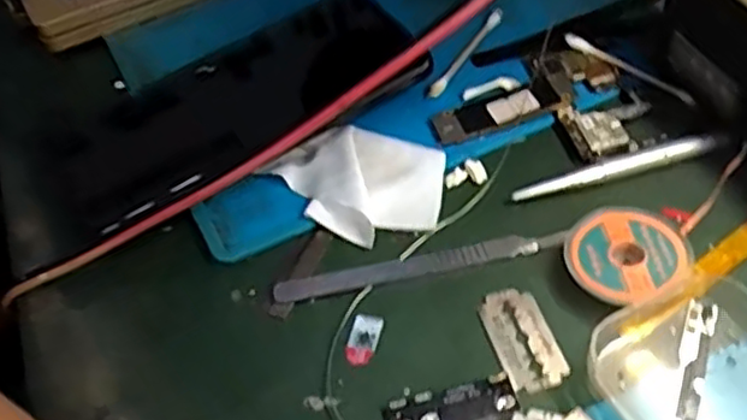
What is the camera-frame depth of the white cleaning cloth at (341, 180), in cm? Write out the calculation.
Edges: (259, 170), (438, 218)
Real size across the line of sight ≈ 7.8 cm
Apparent size = √((438 - 259)² + (218 - 170)²) = 185 px
Focal length ≈ 770 px
Depth = focal length · real size / apparent size = 770 · 7.8 / 185 = 32.5 cm
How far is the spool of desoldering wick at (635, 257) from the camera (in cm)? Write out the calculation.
Edges: (563, 257), (692, 257)
Real size across the line of sight ≈ 4.8 cm
Apparent size = 692 - 563 = 129 px
Depth = focal length · real size / apparent size = 770 · 4.8 / 129 = 28.7 cm
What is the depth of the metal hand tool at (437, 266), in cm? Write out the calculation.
Edges: (272, 296), (566, 236)
Real size across the line of sight ≈ 11.7 cm
Apparent size = √((566 - 272)² + (296 - 236)²) = 300 px
Depth = focal length · real size / apparent size = 770 · 11.7 / 300 = 30.0 cm
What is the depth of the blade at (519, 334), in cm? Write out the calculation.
Edges: (497, 291), (547, 390)
Real size across the line of sight ≈ 4.0 cm
Apparent size = √((547 - 497)² + (390 - 291)²) = 111 px
Depth = focal length · real size / apparent size = 770 · 4.0 / 111 = 27.7 cm
